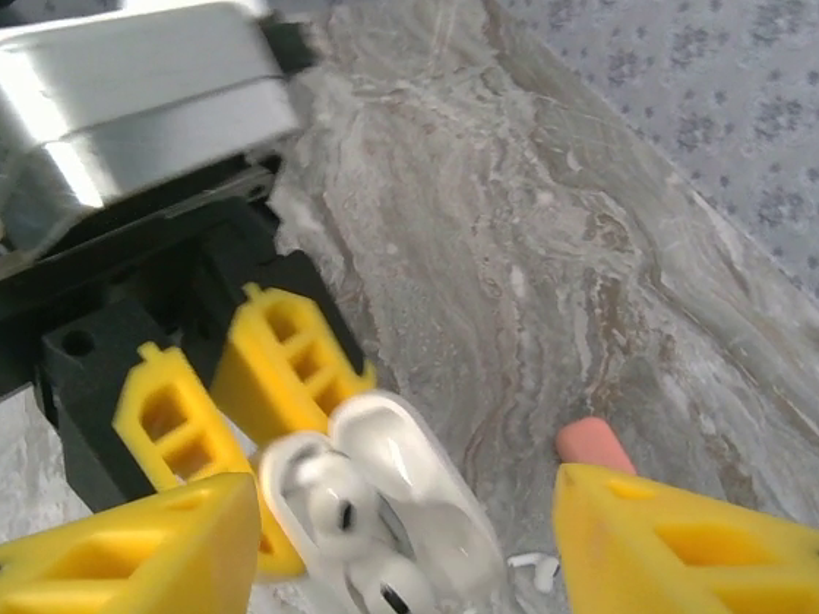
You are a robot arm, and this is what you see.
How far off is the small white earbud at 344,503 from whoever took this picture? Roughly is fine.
12 cm
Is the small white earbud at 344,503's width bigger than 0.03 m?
no
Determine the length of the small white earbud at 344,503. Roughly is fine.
2 cm
